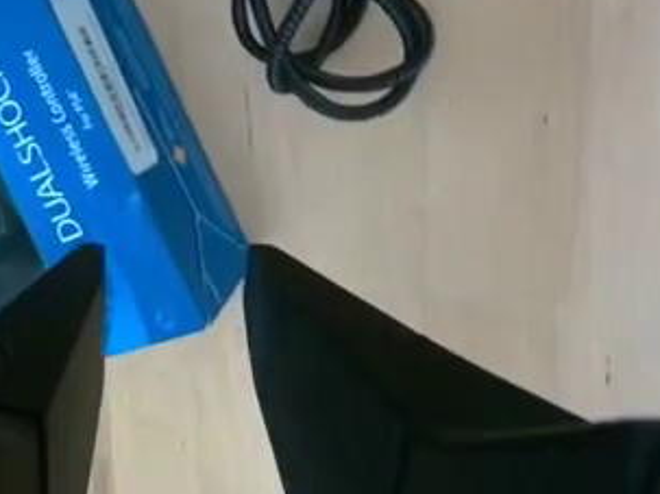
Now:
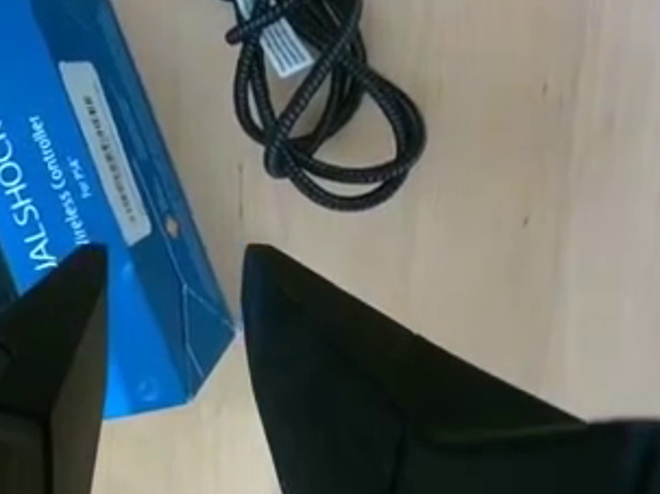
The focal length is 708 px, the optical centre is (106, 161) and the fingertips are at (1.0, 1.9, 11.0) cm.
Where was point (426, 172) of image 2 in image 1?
[437, 74]
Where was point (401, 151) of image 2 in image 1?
[409, 54]
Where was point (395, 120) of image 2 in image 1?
[401, 24]
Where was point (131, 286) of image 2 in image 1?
[141, 217]
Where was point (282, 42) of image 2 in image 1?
out of view
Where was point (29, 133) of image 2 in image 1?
[25, 69]
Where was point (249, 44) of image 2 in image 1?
out of view
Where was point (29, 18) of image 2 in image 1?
out of view
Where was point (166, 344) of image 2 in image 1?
[181, 272]
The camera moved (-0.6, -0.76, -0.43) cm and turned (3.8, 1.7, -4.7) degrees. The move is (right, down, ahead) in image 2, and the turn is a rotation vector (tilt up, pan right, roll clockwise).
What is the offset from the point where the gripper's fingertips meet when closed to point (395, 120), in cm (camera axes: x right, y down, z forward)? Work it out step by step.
Same point in image 1: (401, 24)
Lens distortion: small
Corrected for the turn = (401, 24) rotated by (-3.8, -1.7, 4.7) degrees = (382, 97)
Shift in y = 97 - 120 = -23 px
Pixels from centre = 97 - 161 = -64 px
Depth = (focal length * move down - pixels from centre * move ahead) / shift = (708 * (-0.76) - (-64) * (-0.43)) / (-23) = (-538.08 - 27.52) / (-23) = -565.6 / (-23) = 24.6 cm
Right of the camera = (x - centre x) * depth / focal length = (395 - 106) * 24.6 / 708 = 10.0 cm
Down from the camera = (y - centre y) * depth / focal length = (120 - 161) * 24.6 / 708 = -1.4 cm
From the fingertips = (right, down, depth) - fingertips = (10.0, -1.4, 24.6) - (1.0, 1.9, 11.0) = (9.0, -3.3, 13.6) cm
Is that point where the fingertips would close? no
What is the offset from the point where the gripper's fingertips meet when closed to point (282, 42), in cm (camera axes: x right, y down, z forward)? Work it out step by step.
Same point in image 1: out of view, so can't triangulate
Estimated depth ~ 24.3 cm
Right of the camera = (x - centre x) * depth / focal length = (282 - 106) * 24.3 / 708 = 6.0 cm
Down from the camera = (y - centre y) * depth / focal length = (42 - 161) * 24.3 / 708 = -4.1 cm
From the fingertips = (right, down, depth) - fingertips = (6.0, -4.1, 24.3) - (1.0, 1.9, 11.0) = (5.0, -6.0, 13.3) cm
Is that point where the fingertips would close? no
